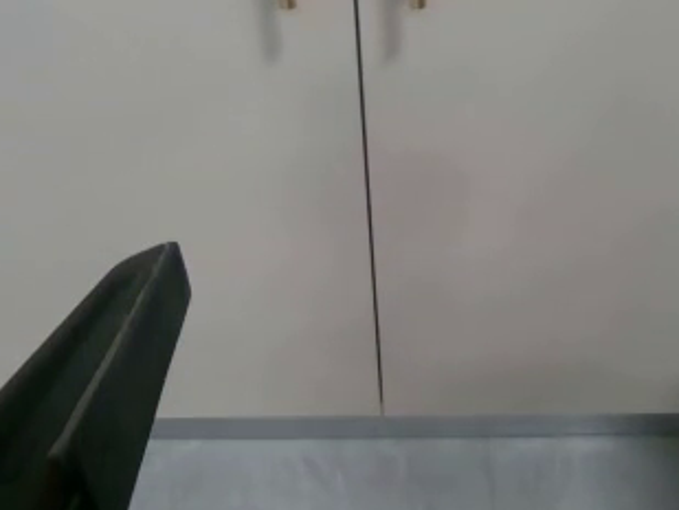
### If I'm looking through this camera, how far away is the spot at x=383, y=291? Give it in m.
0.645

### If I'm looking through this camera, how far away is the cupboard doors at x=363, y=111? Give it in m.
0.534

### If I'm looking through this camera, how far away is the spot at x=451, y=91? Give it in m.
0.516

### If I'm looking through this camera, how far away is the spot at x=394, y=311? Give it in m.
0.659

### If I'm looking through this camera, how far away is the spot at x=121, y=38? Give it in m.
0.509

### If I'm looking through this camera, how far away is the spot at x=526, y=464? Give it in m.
0.815

